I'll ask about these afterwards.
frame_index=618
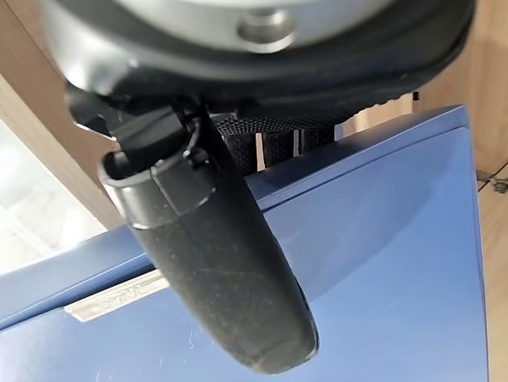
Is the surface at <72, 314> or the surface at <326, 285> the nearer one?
The surface at <72, 314> is nearer.

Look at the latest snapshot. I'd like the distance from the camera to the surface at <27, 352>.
Roughly 0.092 m.

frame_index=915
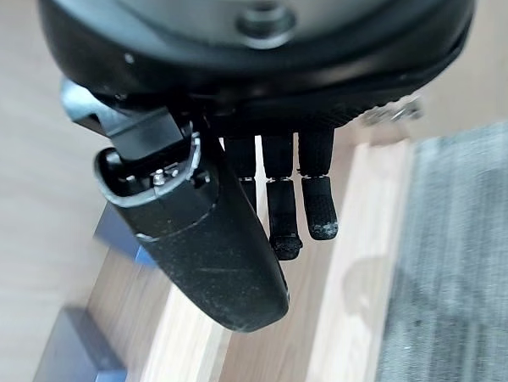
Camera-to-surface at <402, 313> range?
Looks like 0.512 m.

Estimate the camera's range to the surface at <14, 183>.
Looks like 0.372 m.

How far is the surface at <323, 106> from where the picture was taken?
The depth is 0.064 m.

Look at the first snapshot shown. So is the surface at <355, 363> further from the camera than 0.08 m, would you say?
yes

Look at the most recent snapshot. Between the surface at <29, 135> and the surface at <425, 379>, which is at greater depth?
The surface at <425, 379> sits farther back.

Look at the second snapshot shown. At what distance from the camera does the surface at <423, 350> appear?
The depth is 0.471 m.

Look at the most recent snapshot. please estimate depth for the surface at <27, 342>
Approximately 0.386 m.

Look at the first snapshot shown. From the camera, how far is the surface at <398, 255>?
About 0.119 m from the camera.

